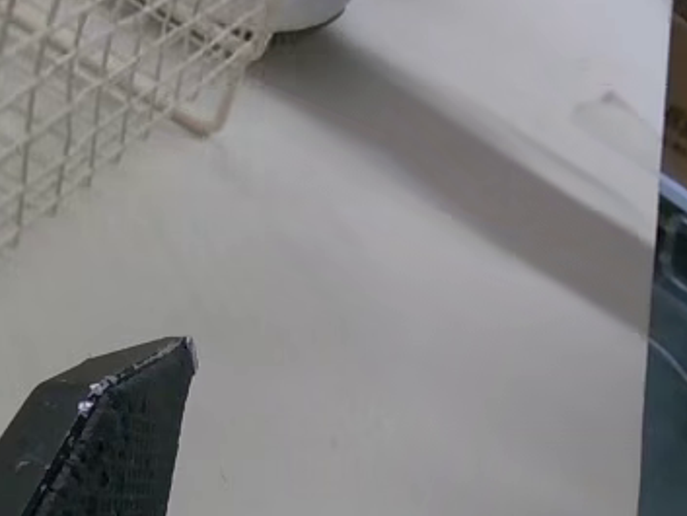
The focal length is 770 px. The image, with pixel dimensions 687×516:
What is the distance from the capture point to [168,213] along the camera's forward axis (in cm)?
24.1

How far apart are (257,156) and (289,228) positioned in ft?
0.11

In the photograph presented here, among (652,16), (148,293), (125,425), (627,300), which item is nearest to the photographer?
(125,425)

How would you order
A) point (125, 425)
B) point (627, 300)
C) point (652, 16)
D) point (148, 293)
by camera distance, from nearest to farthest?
point (125, 425)
point (148, 293)
point (627, 300)
point (652, 16)

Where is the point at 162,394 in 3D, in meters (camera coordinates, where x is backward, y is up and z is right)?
(-0.092, -0.016, -0.021)

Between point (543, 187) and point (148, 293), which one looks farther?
point (543, 187)

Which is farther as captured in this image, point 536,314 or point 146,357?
point 536,314

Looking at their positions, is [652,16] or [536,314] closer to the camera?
[536,314]

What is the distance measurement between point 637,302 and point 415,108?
125 millimetres

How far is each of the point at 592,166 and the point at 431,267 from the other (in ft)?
0.47

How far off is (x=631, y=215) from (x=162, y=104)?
21.7 cm

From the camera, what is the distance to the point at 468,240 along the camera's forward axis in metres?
0.29

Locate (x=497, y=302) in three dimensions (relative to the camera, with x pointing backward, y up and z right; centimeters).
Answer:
(-27.4, -1.6, 5.6)

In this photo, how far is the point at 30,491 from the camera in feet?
0.21

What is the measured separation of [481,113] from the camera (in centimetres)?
36.0

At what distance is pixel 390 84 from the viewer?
13.49 inches

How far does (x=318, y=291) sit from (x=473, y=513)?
0.270 ft

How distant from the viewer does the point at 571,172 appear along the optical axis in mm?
359

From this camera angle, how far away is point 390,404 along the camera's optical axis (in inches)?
8.81

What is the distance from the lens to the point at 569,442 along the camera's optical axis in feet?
0.79

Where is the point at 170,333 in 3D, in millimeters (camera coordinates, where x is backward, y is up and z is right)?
(-211, -20, -46)

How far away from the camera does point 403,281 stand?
0.26m
